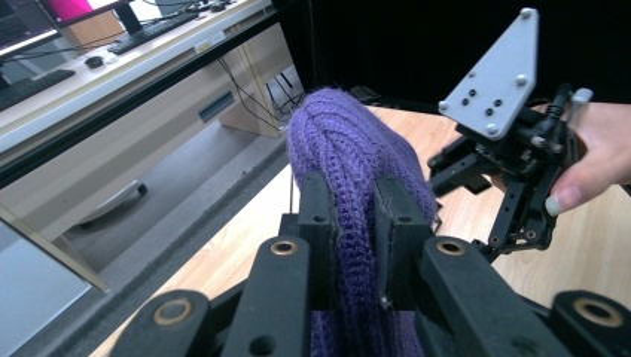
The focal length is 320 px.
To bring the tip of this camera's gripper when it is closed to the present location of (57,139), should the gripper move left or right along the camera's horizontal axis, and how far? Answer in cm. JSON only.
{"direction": "left", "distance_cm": 71.1}

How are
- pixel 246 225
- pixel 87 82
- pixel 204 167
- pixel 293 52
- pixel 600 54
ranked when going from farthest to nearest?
pixel 204 167 > pixel 293 52 > pixel 87 82 > pixel 600 54 > pixel 246 225

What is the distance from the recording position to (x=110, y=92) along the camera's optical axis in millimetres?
1186

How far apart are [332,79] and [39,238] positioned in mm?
1436

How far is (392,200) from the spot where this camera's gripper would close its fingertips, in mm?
30

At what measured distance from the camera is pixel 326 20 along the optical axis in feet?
5.170

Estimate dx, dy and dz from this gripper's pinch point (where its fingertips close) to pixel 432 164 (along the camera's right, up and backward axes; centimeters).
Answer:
(9.4, 2.0, -17.3)

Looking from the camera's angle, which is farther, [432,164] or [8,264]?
[8,264]

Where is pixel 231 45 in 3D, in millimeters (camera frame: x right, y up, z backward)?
(-317, 500, -1206)

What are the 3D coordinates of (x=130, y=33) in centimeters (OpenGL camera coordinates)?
(-89.7, 70.3, -154.8)

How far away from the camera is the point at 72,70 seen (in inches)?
50.60

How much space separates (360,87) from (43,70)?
5.125ft

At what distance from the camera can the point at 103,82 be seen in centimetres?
116.2

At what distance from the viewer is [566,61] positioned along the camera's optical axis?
1.107m

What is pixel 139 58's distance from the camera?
1.262 m

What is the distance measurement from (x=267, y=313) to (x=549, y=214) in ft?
0.759

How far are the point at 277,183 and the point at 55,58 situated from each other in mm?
1585

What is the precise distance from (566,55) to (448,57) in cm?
40.9

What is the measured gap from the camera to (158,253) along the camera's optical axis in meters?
1.445

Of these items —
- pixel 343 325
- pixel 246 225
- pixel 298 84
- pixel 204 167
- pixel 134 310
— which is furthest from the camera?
pixel 298 84

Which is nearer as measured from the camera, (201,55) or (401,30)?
(201,55)

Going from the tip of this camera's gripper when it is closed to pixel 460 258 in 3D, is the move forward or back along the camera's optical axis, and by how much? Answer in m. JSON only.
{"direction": "back", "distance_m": 0.049}

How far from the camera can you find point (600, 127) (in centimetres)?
21.2

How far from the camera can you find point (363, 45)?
157.2 centimetres

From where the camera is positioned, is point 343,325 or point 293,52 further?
point 293,52

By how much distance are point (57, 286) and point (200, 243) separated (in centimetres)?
53.5

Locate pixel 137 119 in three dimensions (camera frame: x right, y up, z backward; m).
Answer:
(-0.731, 0.242, -1.318)
